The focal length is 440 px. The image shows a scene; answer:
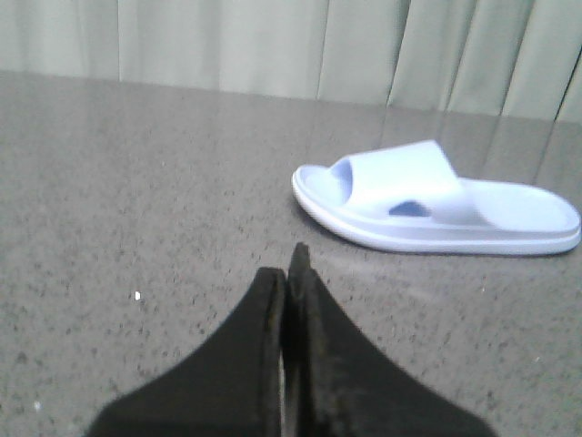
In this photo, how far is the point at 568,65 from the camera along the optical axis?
714 millimetres

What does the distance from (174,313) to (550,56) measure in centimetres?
71.6

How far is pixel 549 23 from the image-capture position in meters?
0.682

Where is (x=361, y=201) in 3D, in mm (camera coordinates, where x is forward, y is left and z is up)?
(338, -53, -3)

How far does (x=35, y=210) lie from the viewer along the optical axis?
1.130 feet

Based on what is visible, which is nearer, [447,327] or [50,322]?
[50,322]

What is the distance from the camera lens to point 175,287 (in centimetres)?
27.7

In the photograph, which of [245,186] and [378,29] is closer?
[245,186]

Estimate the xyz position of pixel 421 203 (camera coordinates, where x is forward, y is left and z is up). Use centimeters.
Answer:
(33.1, -9.6, -0.4)

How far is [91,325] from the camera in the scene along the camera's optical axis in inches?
9.52

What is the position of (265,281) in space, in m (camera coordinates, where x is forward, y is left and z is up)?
(0.106, 0.006, -0.020)

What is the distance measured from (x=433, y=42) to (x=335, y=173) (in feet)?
1.339

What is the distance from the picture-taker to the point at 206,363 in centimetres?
6.8

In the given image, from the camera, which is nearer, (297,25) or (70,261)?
(70,261)

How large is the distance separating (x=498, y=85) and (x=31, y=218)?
2.297 ft

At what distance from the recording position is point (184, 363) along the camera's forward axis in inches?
2.68

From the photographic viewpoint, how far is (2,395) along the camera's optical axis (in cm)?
19.9

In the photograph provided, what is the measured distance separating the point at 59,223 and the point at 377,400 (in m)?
0.326

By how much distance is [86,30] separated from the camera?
0.682 meters

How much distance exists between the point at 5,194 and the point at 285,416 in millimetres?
351

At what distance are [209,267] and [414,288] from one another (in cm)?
13.8

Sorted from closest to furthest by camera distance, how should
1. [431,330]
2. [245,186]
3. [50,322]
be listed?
[50,322]
[431,330]
[245,186]

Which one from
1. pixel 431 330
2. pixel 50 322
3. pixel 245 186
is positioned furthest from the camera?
pixel 245 186
